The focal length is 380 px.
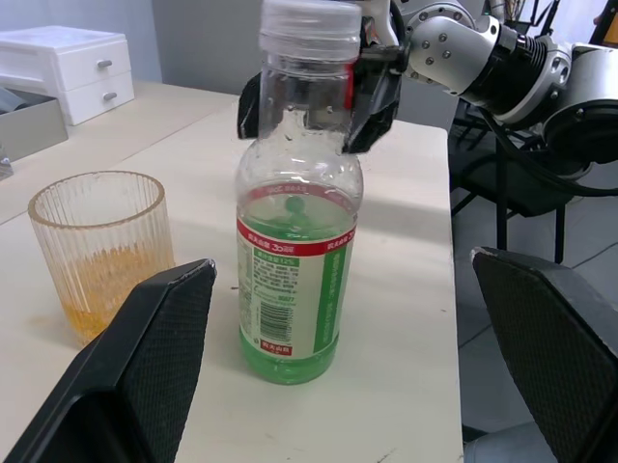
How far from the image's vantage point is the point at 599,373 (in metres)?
0.059

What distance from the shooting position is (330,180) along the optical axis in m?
0.176

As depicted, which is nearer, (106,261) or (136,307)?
(136,307)

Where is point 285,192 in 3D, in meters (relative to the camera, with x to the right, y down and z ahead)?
(-0.011, -0.018, 0.177)

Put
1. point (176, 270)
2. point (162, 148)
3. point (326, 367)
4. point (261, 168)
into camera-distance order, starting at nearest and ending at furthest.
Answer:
point (176, 270) < point (261, 168) < point (326, 367) < point (162, 148)

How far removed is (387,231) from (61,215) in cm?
27.0

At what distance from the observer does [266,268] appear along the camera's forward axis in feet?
0.631

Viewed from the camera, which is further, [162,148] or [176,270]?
[162,148]

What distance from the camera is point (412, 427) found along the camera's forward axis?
21.0 cm

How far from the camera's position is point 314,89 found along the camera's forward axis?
160 mm

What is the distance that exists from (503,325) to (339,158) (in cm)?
11.1

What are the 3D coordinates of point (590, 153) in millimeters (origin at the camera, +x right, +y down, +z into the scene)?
(204, -56, 274)

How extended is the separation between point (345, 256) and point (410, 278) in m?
0.140

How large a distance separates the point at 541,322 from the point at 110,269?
0.201 m

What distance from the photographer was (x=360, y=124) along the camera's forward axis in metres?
0.180

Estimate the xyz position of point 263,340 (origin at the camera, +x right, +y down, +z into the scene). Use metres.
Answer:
(-0.025, 0.062, 0.216)

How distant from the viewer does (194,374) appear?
0.279ft

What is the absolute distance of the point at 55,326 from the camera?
0.817 ft

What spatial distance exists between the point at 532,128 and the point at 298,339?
0.243 m

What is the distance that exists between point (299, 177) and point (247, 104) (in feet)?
0.232

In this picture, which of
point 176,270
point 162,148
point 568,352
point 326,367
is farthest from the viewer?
point 162,148

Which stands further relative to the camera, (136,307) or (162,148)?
(162,148)

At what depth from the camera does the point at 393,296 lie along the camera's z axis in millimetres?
299
